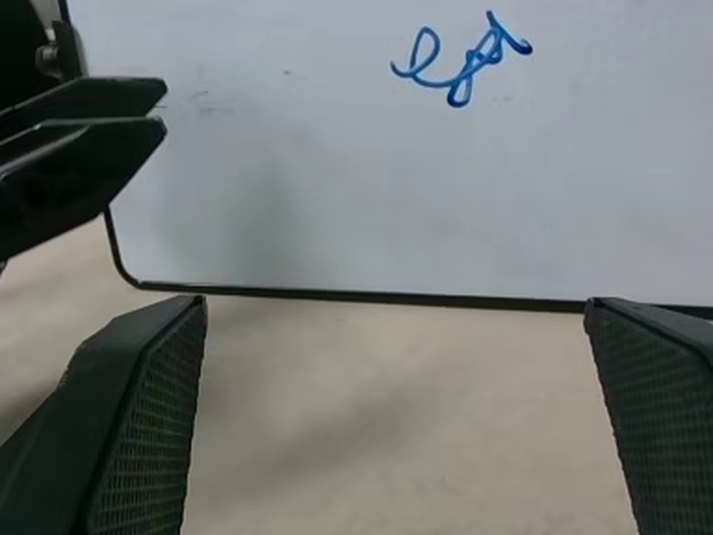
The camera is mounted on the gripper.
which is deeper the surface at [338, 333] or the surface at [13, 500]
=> surface at [338, 333]
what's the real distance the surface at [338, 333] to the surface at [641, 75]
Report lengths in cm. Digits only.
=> 14.0
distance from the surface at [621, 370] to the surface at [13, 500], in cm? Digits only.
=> 7.1
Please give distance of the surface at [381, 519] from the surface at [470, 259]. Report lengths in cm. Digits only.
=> 11.1
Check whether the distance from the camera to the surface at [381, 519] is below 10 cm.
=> nope
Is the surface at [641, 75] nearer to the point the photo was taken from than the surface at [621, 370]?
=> nope
